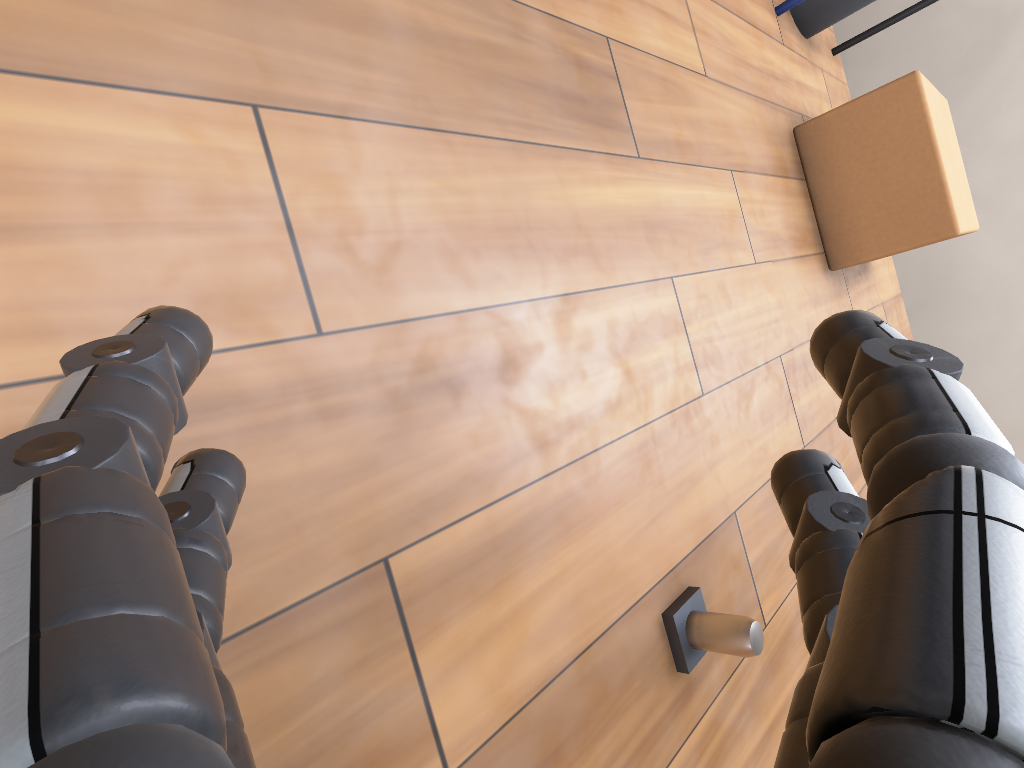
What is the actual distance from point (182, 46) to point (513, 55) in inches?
7.52

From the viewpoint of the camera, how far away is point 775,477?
0.142 meters

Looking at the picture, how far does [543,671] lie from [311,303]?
0.641 ft

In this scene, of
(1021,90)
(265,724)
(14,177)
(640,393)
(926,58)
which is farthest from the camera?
(926,58)

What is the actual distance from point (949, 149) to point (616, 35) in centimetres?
49.5

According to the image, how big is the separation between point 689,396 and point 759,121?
0.384m

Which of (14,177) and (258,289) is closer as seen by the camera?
(14,177)

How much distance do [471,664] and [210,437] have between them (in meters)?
0.141

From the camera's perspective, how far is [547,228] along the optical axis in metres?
0.329

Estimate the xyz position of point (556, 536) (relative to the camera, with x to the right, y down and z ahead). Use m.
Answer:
(0.023, 0.077, 0.290)

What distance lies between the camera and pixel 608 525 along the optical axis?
0.321 m

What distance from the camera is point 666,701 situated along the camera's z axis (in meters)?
0.329

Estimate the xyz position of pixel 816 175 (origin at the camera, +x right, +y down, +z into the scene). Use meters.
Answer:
(0.363, -0.248, 0.683)

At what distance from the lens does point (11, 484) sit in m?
0.066

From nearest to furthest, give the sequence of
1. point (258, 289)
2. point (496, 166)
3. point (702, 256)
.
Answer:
point (258, 289) → point (496, 166) → point (702, 256)

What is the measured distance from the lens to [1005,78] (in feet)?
4.288

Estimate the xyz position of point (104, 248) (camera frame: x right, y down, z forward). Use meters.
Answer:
(-0.125, -0.041, 0.175)

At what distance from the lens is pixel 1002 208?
1356mm

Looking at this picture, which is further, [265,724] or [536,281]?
[536,281]

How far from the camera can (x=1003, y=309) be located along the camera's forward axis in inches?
54.86

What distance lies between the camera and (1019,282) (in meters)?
1.364

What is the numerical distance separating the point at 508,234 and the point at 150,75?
0.166 metres

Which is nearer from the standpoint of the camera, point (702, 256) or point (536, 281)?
point (536, 281)
